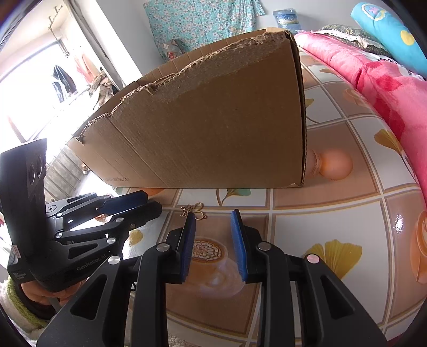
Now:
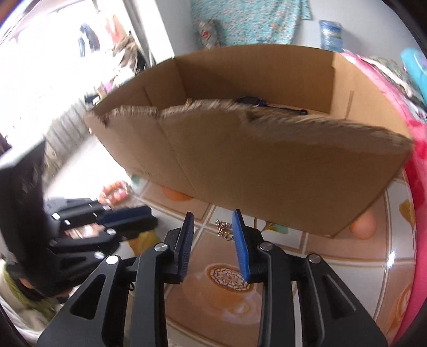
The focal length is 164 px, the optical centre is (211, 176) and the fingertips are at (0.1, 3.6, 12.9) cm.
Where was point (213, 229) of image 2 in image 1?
[180, 209]
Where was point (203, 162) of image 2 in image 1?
[149, 143]
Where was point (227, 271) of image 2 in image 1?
[197, 243]
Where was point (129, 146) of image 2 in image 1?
[103, 155]
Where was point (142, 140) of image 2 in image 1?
[108, 143]
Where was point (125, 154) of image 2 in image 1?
[104, 166]
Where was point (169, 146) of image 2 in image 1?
[125, 140]
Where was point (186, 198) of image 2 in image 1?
[159, 191]
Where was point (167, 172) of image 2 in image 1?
[135, 168]
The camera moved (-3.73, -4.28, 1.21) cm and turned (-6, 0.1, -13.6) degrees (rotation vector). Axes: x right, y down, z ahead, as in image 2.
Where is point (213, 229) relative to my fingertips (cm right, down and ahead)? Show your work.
Same point in image 1: (180, 209)
Lens distortion: small
With the camera's turn undone = (180, 209) rotated by (6, -0.1, 13.6) degrees = (175, 184)
Disparity in y = 184 - 229 = -45 px
Pixels from centre = 184 - 176 = 8 px
Depth = (focal length × move down - pixels from centre × move ahead) / disparity = (164 × (-4.28) - 8 × 1.21) / (-45) = (-701.92 - 9.68) / (-45) = -711.6 / (-45) = 15.8 cm
Right of the camera ≈ 0.2 cm
Down from the camera ≈ 5.3 cm
From the fingertips = (right, down, depth) - fingertips = (0.2, 5.3, 15.8) - (0.1, 3.6, 12.9) = (0.1, 1.7, 2.9) cm
Would the fingertips close on that exact spot? no
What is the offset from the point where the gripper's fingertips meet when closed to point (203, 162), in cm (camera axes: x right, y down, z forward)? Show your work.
Same point in image 1: (149, 143)
Lens distortion: small
With the camera's turn undone = (149, 143) rotated by (6, -0.1, 13.6) degrees = (159, 110)
Disparity in y = 110 - 162 = -52 px
Pixels from centre = 110 - 176 = -66 px
Depth = (focal length × move down - pixels from centre × move ahead) / disparity = (164 × (-4.28) - (-66) × 1.21) / (-52) = (-701.92 - (-79.86)) / (-52) = -622.06 / (-52) = 12.0 cm
Right of the camera = (x - centre x) × depth / focal length = (203 - 211) × 12.0 / 164 = -0.6 cm
Down from the camera = (y - centre y) × depth / focal length = (162 - 176) × 12.0 / 164 = -1.0 cm
From the fingertips = (right, down, depth) - fingertips = (-0.6, -1.0, 12.0) - (0.1, 3.6, 12.9) = (-0.7, -4.6, -0.9) cm
Would the fingertips close on that exact spot? no
